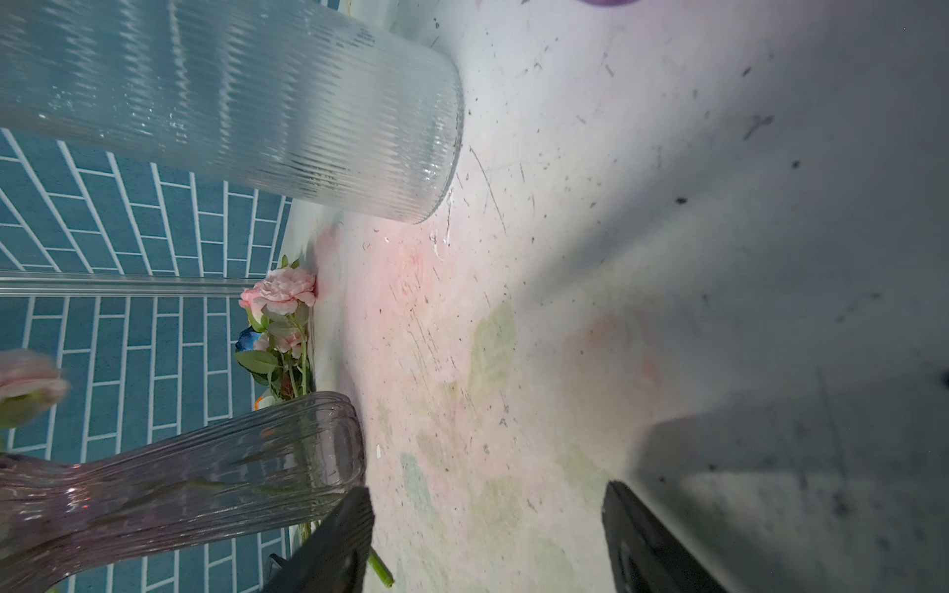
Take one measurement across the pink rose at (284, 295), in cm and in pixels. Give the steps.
True size ≈ 5.5 cm
Edge pixels: (282, 268), (286, 314)
Apparent size = √((286 - 282)² + (314 - 268)²) = 46 px
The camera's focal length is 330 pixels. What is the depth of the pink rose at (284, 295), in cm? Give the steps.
Depth = focal length × true size / apparent size = 330 × 5.5 / 46 = 39.5 cm
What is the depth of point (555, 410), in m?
0.13
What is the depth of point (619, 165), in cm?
10.5
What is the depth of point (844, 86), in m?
0.07
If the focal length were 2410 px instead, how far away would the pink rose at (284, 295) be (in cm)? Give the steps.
Depth = focal length × true size / apparent size = 2410 × 5.5 / 46 = 288.2 cm
